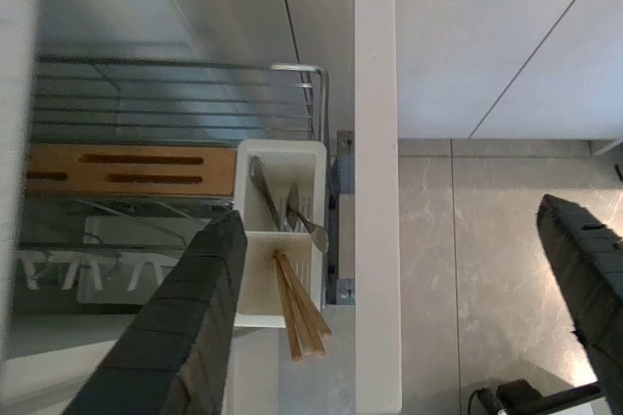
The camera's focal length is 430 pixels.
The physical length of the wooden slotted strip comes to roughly 19.7 cm.
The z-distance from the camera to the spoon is 43.7 cm.
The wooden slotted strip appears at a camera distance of 40.0 cm.
